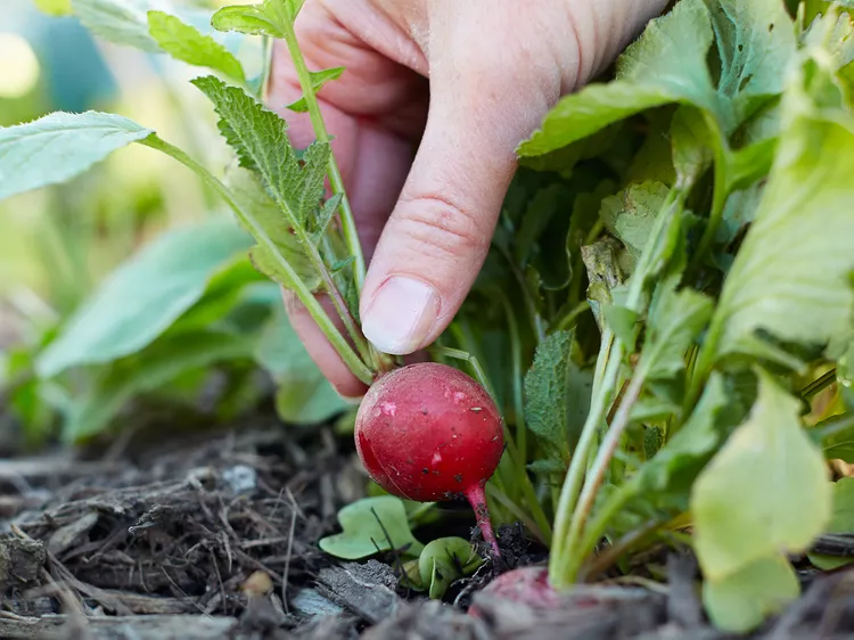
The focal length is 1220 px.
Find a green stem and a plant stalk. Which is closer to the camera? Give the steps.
Green stem: at (597, 411), depth ≈ 22.5 cm
Plant stalk: at (333, 162), depth ≈ 26.7 cm
Comparison: 22.5 < 26.7
Answer: green stem
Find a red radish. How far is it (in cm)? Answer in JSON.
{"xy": [430, 437], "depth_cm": 24.4}
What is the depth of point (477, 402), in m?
0.248
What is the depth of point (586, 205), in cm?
27.2
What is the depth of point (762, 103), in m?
0.227
